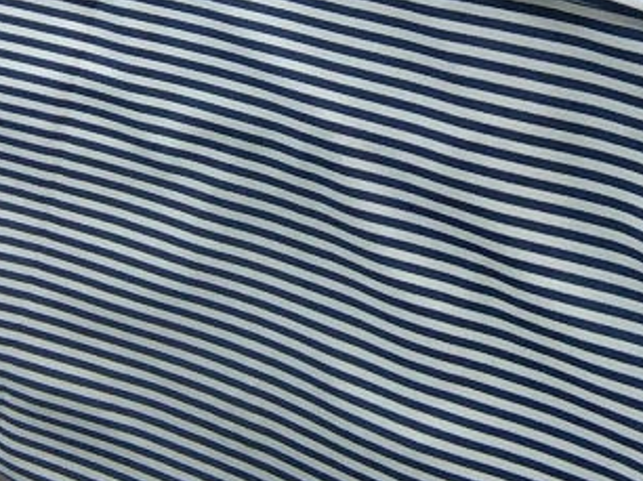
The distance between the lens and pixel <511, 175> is 29 cm.
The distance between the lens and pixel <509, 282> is 29 cm.
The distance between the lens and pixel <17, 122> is 38 cm.
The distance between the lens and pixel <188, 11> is 33 cm.
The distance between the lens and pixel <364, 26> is 30 cm.
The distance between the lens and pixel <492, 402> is 31 cm.
